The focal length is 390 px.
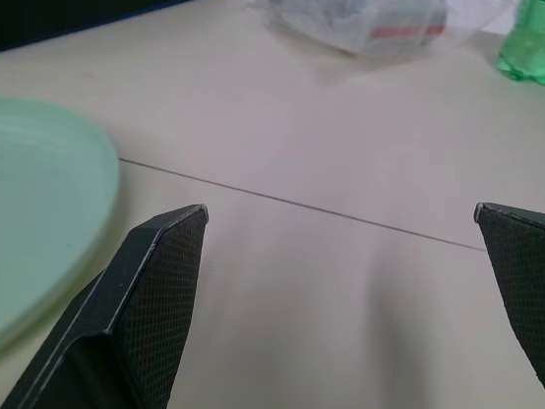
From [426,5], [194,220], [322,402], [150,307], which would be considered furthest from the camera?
[426,5]

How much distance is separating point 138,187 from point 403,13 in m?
0.31

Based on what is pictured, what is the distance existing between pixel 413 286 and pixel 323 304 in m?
0.04

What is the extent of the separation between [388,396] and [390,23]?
34.7 cm

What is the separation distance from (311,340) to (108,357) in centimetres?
10.4

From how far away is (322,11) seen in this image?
0.36 m

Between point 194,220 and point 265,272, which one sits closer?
point 194,220

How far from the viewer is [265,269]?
177 millimetres

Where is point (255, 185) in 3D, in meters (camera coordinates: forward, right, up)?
(0.229, -0.010, 0.011)

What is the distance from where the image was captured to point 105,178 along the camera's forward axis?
0.639ft

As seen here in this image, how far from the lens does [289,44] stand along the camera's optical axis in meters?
0.43

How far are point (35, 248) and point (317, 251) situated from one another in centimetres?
12.6

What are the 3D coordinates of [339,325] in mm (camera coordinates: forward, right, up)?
(158, 27, -49)

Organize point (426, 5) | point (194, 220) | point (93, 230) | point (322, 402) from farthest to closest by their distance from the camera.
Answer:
point (426, 5) → point (93, 230) → point (322, 402) → point (194, 220)

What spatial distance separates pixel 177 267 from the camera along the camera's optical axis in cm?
8.1

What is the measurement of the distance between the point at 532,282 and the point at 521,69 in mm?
401

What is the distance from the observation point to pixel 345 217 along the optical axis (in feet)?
0.70

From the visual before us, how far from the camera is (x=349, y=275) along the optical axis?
0.18 metres

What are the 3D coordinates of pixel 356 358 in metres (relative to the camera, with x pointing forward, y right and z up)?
(0.147, 0.032, -0.059)

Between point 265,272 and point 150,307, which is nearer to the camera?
point 150,307

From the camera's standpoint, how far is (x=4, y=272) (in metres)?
0.16

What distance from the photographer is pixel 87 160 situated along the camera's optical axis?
20.7 centimetres

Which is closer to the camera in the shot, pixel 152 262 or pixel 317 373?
pixel 152 262
